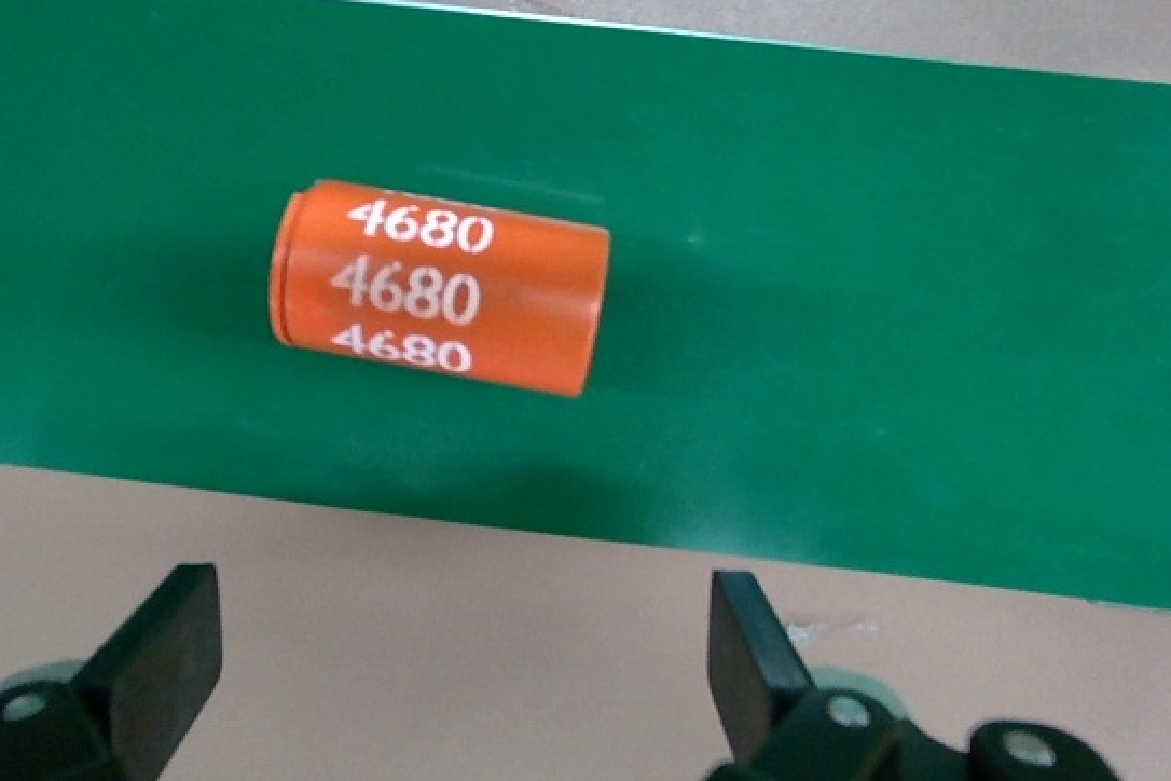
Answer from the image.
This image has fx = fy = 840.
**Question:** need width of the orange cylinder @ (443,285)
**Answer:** 4.0 cm.

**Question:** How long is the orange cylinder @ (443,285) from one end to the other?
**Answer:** 7.5 cm.

